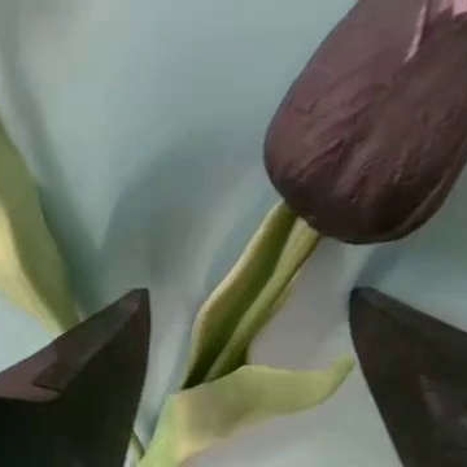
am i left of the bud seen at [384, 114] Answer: Yes.
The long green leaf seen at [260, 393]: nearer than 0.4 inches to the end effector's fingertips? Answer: No.
